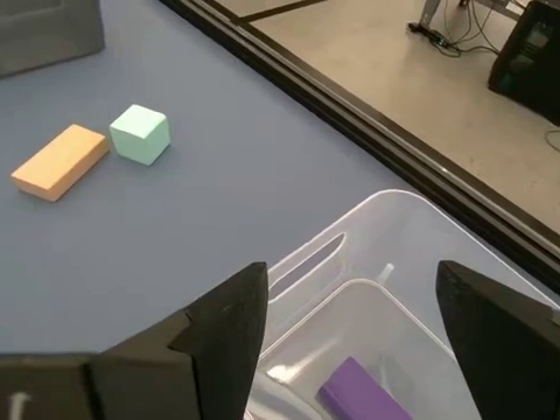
(1) Let me know the depth of the surface at (557, 312). A rough figure will do. Write numbers in words.
Solution: three inches
(2) Let me know the depth of the surface at (554, 365). A rough figure will do. Write numbers in words.
Solution: two inches
(3) Let me know the depth of the surface at (197, 54). A rough figure will do. Write numbers in words.
Solution: sixteen inches
(4) Let me know the depth of the surface at (468, 102). A rough figure will do. Write numbers in words.
Solution: seventy-seven inches
(5) Let me know the depth of the surface at (358, 278). A rough figure will do. Write numbers in words.
Solution: ten inches
(6) Let me know the depth of the surface at (215, 282). A rough figure will do. Write numbers in words.
Solution: ten inches
(7) Depth of the surface at (280, 310) from the viewer? A rough figure will do. Write numbers in words.
Solution: eight inches
(8) How far from the surface at (554, 365) is the surface at (468, 102)? A rough figure will do. Write numbers in words.
Solution: eighty-seven inches
